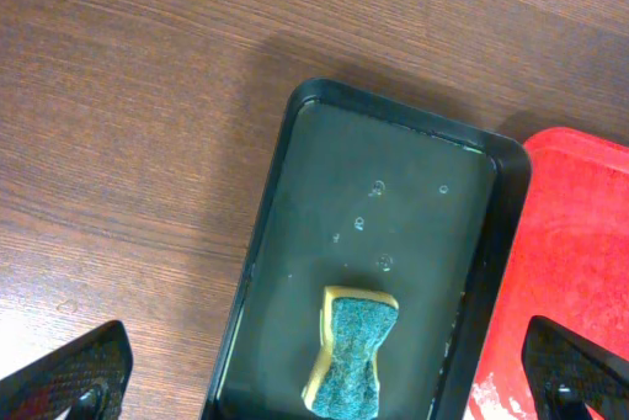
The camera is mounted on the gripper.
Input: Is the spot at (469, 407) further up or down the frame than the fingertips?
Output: down
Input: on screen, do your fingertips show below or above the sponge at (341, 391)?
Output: above
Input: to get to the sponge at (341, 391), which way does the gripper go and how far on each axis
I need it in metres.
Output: right: 0.01; down: 0.19; forward: 0.13
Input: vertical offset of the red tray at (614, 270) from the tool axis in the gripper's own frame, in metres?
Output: down: 0.14
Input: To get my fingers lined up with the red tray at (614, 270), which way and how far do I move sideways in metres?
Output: right: 0.25
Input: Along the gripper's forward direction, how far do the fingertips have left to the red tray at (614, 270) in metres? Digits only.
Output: 0.22
